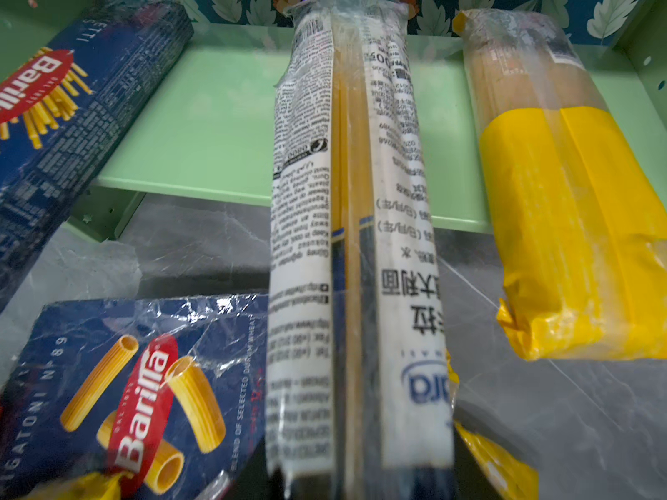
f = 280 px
* **sensor-to-point at column 23, row 185 distance (inches):** 6.5
* **the point at column 638, row 107 depth value (inches):** 7.4
* **front-most of the point at column 287, row 188, the point at column 186, row 450:** point at column 287, row 188
* **measured distance the point at column 23, row 185 to the point at column 287, row 188 (inches):** 6.5
* **range to the point at column 170, row 448 (inches):** 7.4
* **d(the point at column 638, row 107, the point at column 244, row 135) (inches):** 11.6
